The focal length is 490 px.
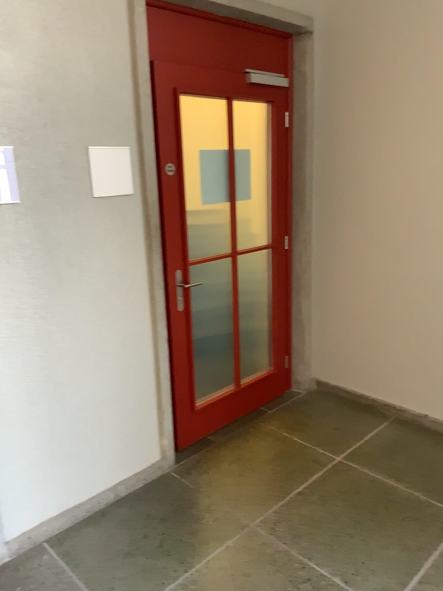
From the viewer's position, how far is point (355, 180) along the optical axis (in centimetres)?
311

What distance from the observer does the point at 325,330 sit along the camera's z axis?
3.49 m

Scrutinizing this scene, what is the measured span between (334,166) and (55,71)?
1865 millimetres

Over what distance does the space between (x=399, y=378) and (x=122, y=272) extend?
1904mm

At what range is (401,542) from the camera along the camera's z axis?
212 centimetres

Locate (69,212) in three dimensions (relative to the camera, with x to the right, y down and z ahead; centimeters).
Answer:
(-65, -33, 212)

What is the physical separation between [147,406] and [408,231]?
1.81m

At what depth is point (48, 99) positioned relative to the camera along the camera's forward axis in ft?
6.46

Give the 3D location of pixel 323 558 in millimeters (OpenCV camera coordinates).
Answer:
(427, 1124, 2045)

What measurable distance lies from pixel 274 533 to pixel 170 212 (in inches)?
63.9

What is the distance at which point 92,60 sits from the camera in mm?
2078

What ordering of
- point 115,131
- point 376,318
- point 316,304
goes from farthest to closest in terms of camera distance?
point 316,304
point 376,318
point 115,131

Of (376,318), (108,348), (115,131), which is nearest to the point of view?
(115,131)

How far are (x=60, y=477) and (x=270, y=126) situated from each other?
240 cm

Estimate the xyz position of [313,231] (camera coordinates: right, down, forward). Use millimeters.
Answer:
(641, -399, 3371)

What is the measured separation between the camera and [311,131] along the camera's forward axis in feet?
10.5

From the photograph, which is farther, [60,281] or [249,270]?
[249,270]

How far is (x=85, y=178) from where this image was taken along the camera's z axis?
7.05 ft

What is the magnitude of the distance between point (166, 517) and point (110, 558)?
32 centimetres

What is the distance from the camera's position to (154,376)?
8.46 ft

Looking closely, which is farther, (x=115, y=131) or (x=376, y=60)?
(x=376, y=60)

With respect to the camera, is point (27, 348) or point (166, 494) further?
point (166, 494)

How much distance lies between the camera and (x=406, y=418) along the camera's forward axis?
3088 mm
